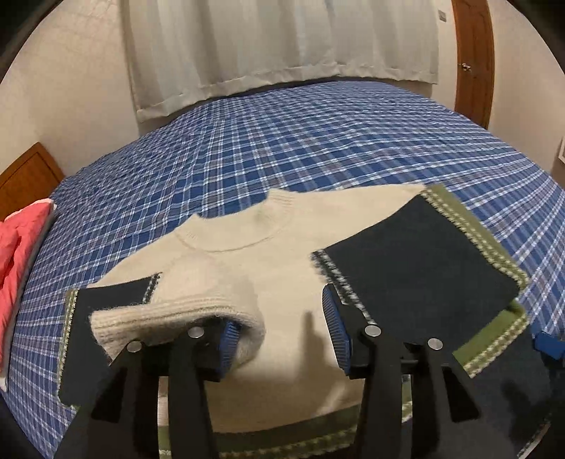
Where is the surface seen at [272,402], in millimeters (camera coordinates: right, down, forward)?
(-7, 110, 112)

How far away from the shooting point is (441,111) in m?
0.506

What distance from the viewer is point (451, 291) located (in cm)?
12.8

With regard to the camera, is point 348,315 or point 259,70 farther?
point 259,70

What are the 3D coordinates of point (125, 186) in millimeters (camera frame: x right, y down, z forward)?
(-374, -119, 408)

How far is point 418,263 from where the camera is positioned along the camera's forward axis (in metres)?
0.154

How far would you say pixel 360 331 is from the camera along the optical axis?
0.076 meters

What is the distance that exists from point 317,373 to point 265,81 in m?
1.034

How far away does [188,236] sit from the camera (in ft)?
0.751

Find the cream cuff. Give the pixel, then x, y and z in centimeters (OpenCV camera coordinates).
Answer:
(170,318), at (-4.8, 3.5, 7.8)

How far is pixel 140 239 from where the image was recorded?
0.266 metres

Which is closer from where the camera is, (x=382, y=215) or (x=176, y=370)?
(x=176, y=370)

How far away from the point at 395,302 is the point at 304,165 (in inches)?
9.52

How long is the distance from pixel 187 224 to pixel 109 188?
416 mm

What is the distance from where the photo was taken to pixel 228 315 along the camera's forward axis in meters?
0.092

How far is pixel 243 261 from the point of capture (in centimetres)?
19.6

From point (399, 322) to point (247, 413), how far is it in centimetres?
12.3

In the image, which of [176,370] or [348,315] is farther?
[348,315]
